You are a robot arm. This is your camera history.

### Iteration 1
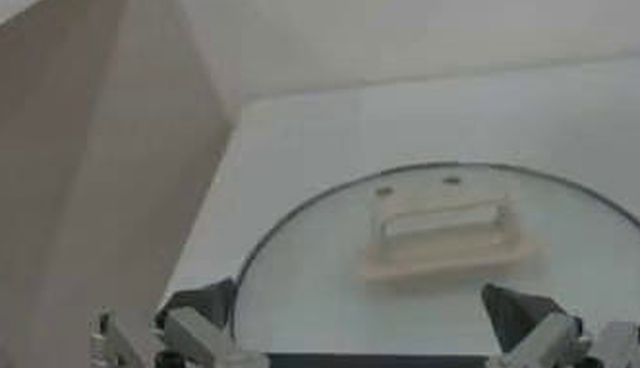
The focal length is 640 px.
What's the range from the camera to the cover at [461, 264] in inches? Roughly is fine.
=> About 15 inches from the camera.
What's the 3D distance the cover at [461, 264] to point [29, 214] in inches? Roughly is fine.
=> Estimated: 25 inches.
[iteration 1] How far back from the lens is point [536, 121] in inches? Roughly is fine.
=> I'd estimate 22 inches.
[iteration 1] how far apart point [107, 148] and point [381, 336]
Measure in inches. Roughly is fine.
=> Roughly 19 inches.

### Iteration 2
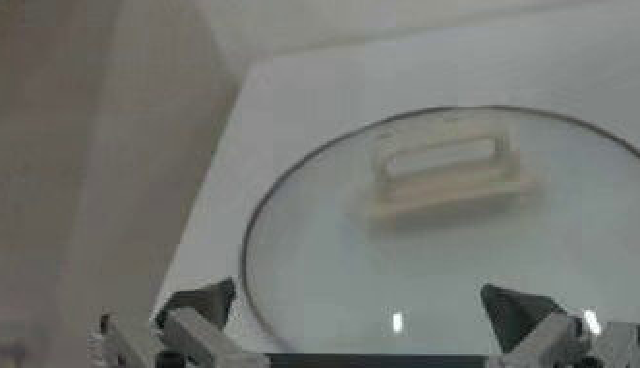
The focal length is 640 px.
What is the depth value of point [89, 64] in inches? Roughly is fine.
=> Somewhere near 29 inches.
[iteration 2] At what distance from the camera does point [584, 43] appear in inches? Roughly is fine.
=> It's about 22 inches away.
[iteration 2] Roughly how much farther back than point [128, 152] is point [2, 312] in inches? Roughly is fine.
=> About 8 inches further away.
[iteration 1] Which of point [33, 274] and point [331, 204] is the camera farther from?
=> It's point [33, 274].
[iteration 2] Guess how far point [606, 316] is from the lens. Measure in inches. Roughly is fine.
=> 13 inches or so.
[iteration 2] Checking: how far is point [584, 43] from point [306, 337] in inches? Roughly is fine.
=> approx 15 inches
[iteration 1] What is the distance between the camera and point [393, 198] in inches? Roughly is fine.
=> It's about 15 inches away.
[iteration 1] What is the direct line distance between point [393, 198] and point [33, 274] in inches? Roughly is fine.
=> Somewhere around 26 inches.
